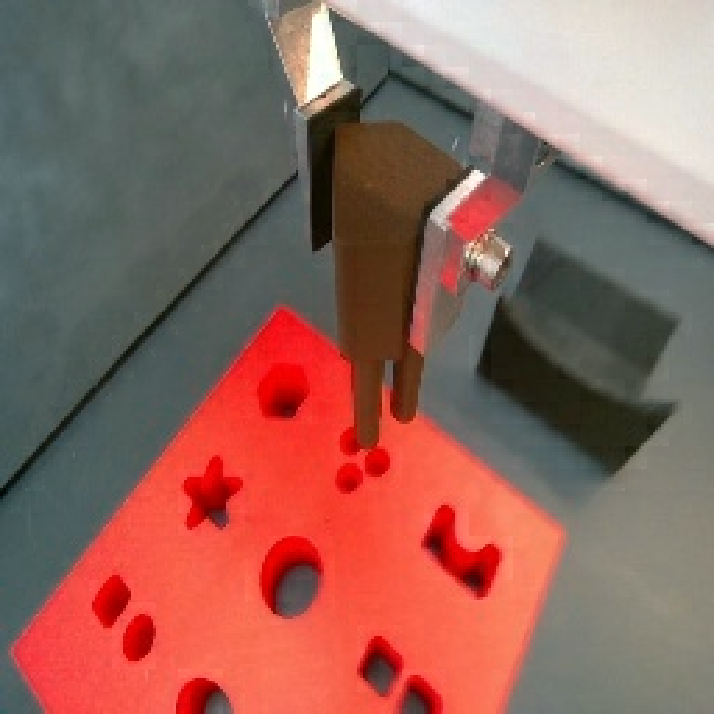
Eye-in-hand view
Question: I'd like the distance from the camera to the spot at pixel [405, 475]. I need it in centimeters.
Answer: 27.6 cm

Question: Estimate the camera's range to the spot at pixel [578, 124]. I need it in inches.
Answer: 2.5 in

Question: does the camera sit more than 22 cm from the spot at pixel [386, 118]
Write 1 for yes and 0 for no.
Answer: 1

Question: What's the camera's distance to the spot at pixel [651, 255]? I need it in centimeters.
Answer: 41.8 cm

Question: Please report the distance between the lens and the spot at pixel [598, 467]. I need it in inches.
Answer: 12.9 in

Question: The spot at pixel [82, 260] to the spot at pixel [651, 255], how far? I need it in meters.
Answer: 0.514 m

